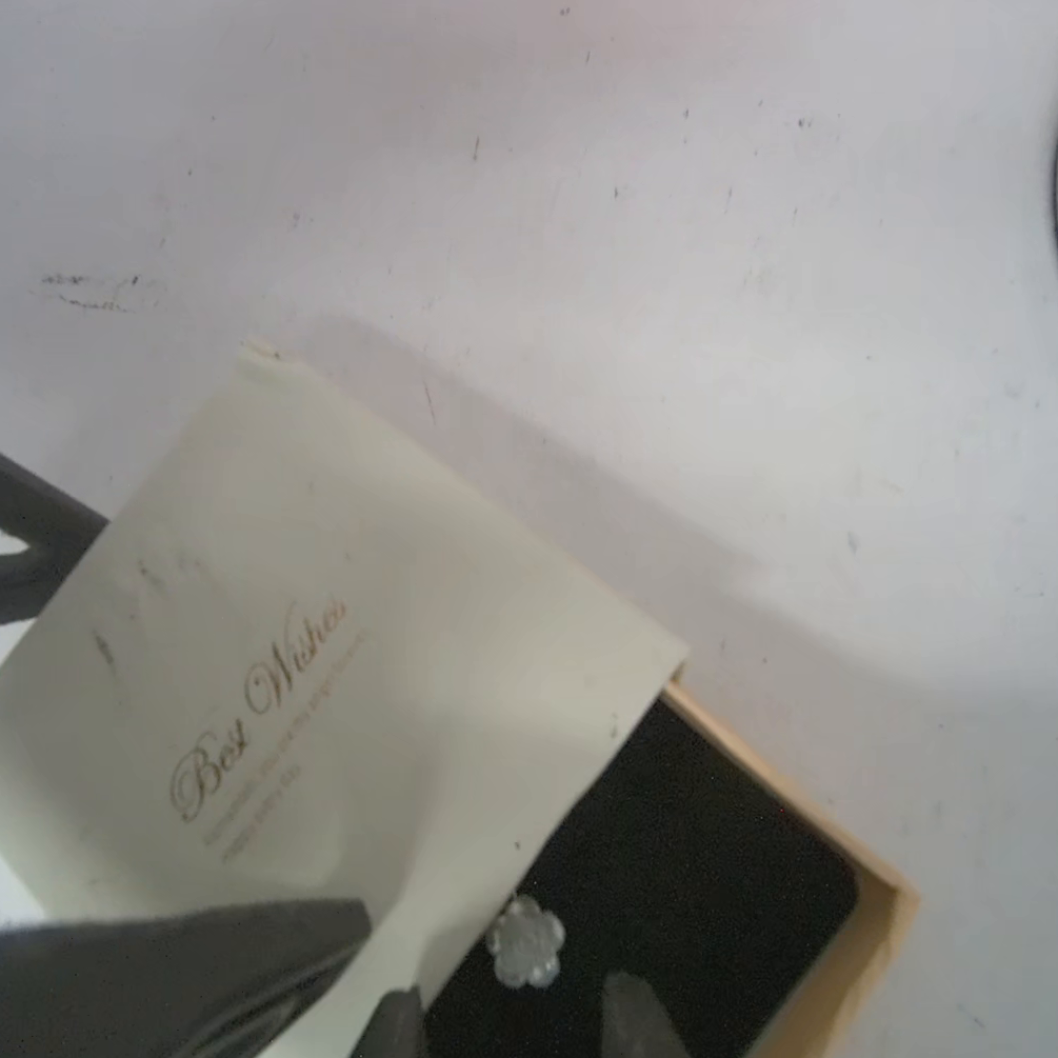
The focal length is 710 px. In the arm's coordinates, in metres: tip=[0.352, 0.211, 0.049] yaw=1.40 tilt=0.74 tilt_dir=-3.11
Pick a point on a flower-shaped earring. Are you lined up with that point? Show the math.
Flower-shaped earring: at (527, 943)
Where the gripper would land if it went straight down: (494, 968)
Gap right in the image ≈ 0.006 m
Gap up in the image ≈ 0.003 m
Image right, in the arm's axes = (cos(yaw), sin(yaw)) = (cos(1.40), sin(1.40)) = (0.170, 0.985)
Image up, in the arm's axes = (-sin(yaw), cos(yaw)) = (-0.985, 0.170)
Move = gap right * image right + gap up * image up = 0.006 * (0.170, 0.985) + 0.003 * (-0.985, 0.170) = (-0.002, 0.006) m
New position = tip + move = (0.352, 0.211) + (-0.002, 0.006) = (0.350, 0.217) m
Length of the move = sqrt((-0.002)^2 + 0.006^2) = 0.006 m
Lined up (within 0.02 m)? 0.006 < 0.02, so yes
